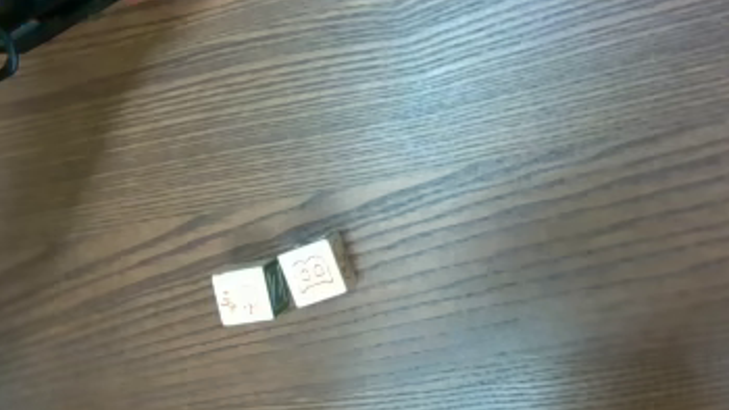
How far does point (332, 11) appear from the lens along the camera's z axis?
1.203 feet

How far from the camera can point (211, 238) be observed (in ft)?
1.298

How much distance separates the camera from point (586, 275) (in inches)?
14.12

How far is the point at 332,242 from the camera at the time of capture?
35.5 cm

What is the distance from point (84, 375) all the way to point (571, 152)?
327 millimetres

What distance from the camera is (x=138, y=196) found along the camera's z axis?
1.316 ft

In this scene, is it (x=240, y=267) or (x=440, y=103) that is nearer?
(x=440, y=103)

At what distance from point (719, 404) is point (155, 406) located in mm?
325

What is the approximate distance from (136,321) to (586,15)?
1.008 feet

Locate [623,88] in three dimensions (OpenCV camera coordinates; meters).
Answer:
(0.126, -0.056, 0.345)

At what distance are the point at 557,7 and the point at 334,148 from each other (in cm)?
13.2

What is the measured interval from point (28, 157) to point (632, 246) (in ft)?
1.164

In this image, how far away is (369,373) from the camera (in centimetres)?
38.8

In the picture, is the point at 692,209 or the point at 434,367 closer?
the point at 692,209

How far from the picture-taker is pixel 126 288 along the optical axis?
410mm

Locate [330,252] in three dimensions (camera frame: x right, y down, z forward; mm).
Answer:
(-18, 25, 352)

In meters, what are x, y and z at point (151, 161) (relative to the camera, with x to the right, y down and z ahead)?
(-0.127, -0.026, 0.397)

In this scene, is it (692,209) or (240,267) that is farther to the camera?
(240,267)

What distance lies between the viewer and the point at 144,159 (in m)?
0.397

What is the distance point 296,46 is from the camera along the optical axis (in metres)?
0.373

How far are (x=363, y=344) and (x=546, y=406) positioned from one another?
106 mm
